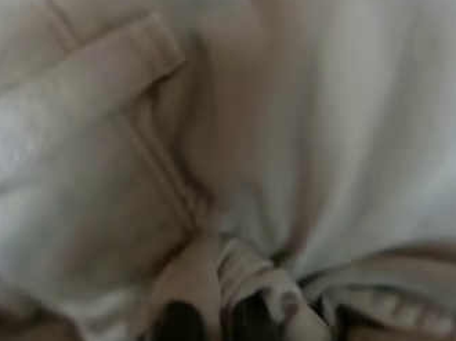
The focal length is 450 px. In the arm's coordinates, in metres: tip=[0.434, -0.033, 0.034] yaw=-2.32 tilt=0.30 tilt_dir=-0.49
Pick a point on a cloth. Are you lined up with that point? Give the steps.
Cloth: at (343, 84)
Spot straight below the gripper: (228, 241)
Error right in the picture ≈ 0.033 m
Error up in the picture ≈ 0.048 m
Picture right, in the arm's axes = (cos(yaw), sin(yaw)) = (cos(-2.32), sin(-2.32)) = (-0.681, -0.732)
Picture up, in the arm's axes = (-sin(yaw), cos(yaw)) = (0.732, -0.681)
Move = error right * picture right + error up * picture up = 0.033 * (-0.681, -0.732) + 0.048 * (0.732, -0.681) = (0.013, -0.057) m
New position = tip + move = (0.434, -0.033) + (0.013, -0.057) = (0.447, -0.090) m
Length of the move = sqrt(0.013^2 + (-0.057)^2) = 0.058 m
Lined up (within 0.02 m)? 0.058 >= 0.02, so no
